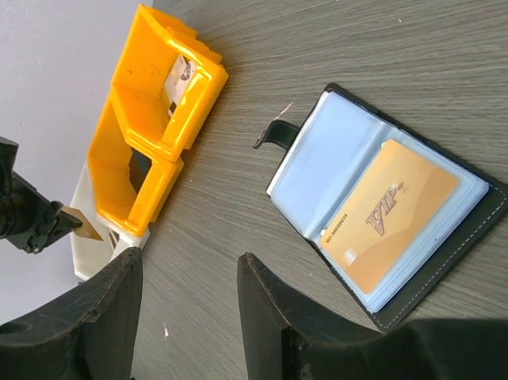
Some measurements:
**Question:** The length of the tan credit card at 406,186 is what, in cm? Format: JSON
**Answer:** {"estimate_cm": 8.4}

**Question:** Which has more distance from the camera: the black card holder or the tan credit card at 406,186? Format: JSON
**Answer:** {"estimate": "tan credit card"}

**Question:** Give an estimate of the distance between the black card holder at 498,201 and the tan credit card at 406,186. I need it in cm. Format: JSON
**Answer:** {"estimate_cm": 4.6}

